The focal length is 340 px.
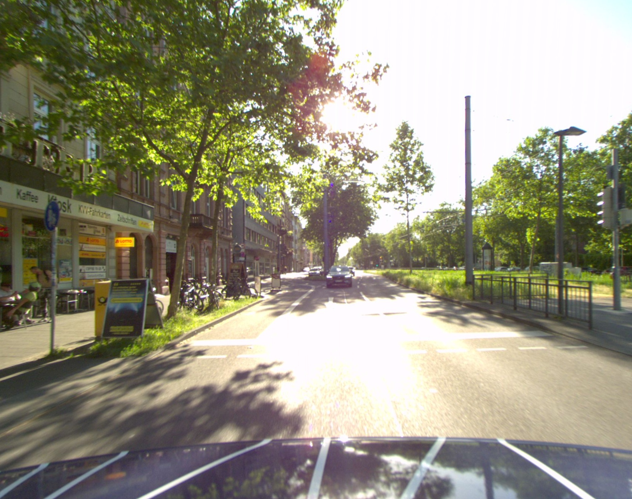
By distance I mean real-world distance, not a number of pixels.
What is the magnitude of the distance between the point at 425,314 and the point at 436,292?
4357 mm

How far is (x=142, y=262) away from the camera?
17635 mm

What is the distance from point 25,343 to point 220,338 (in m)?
4.49

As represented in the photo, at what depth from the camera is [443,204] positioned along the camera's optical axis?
77490 mm

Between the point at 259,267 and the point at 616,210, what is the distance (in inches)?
1591

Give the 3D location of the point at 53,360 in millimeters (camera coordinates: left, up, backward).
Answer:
(4918, -2096, -6438)

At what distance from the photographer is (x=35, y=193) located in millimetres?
9315

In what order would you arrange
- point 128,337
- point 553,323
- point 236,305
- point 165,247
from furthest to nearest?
1. point 165,247
2. point 236,305
3. point 553,323
4. point 128,337

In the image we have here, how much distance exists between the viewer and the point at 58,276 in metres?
12.3

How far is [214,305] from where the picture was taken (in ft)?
41.8

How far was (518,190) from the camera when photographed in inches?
1029

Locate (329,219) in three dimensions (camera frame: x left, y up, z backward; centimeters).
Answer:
(-180, 376, -4294)

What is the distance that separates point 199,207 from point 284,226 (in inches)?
1723

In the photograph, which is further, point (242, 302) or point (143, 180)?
point (242, 302)

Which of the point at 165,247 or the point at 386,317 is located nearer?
the point at 386,317

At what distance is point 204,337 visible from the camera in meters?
8.50

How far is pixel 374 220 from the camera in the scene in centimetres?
5784

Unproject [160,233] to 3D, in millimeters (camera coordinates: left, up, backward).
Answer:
(8616, 883, -19237)

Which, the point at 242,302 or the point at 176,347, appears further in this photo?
the point at 242,302

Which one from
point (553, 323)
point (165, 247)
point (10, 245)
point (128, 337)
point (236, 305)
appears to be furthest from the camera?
point (165, 247)

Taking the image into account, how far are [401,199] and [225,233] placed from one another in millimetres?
15982

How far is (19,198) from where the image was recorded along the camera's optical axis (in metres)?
8.82

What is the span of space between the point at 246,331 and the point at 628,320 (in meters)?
10.3
